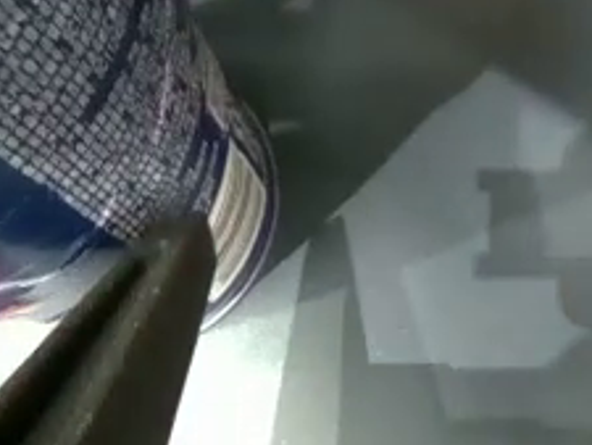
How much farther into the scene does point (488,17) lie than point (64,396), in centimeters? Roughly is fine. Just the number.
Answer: 12
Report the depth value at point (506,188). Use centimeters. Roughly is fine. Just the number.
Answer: 20
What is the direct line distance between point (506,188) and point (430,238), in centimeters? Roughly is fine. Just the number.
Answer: 2
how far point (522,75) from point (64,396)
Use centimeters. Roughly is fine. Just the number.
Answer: 15
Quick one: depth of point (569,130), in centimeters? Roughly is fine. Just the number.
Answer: 20
